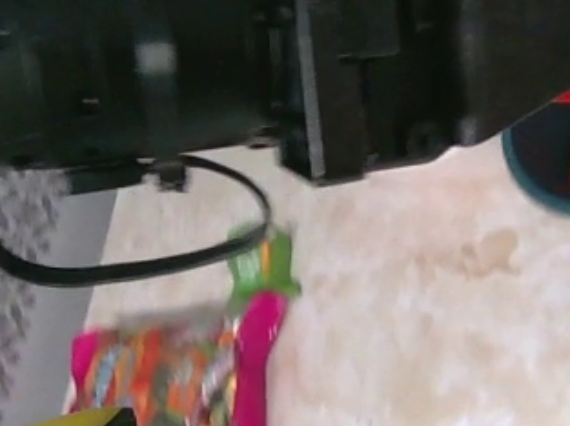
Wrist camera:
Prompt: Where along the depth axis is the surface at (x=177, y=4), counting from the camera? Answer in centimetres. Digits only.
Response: 13.9

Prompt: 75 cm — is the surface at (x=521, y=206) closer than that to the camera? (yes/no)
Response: Yes.

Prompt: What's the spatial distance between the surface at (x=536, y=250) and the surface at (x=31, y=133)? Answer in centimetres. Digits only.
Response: 29.3

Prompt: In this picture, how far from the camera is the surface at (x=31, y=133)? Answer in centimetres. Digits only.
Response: 14.3

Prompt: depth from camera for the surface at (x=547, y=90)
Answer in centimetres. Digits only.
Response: 14.9

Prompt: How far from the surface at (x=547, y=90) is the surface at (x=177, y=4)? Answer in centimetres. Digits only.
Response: 7.9

